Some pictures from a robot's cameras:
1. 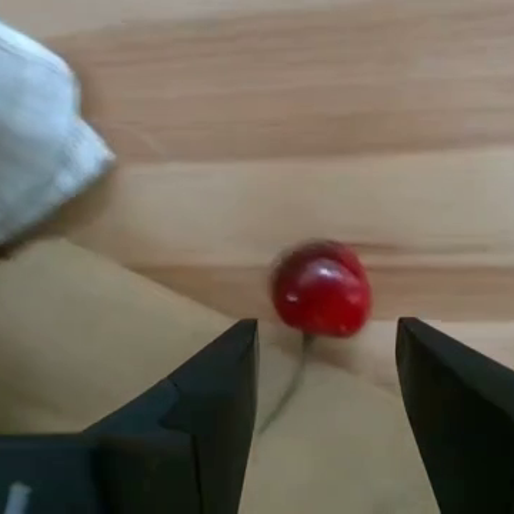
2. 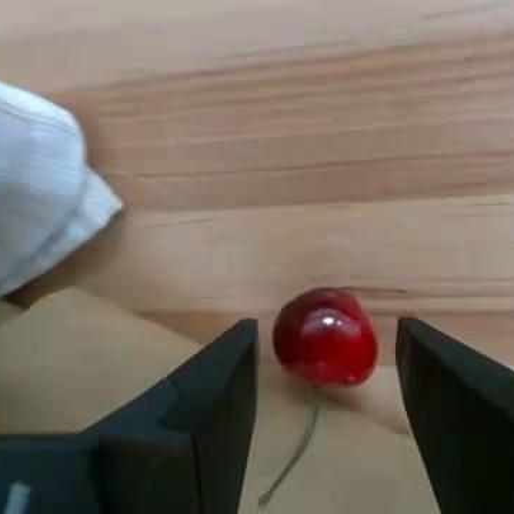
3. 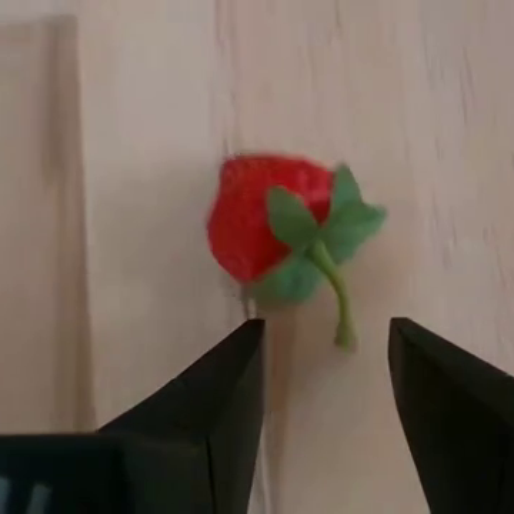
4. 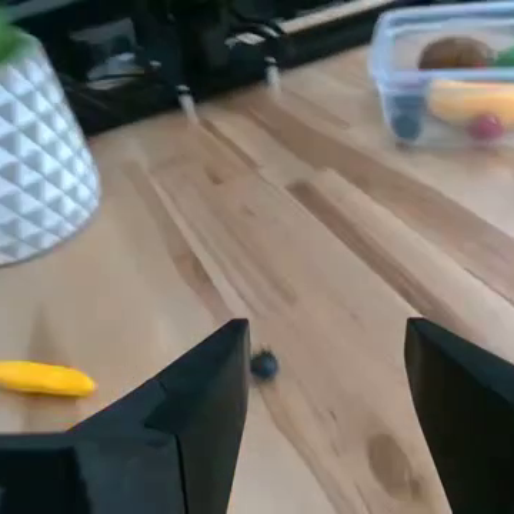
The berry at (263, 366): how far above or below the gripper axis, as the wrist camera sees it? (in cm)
7.6cm down in the wrist view.
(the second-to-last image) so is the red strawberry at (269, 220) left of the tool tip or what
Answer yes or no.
yes
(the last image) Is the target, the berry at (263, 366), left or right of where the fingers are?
My answer: left.
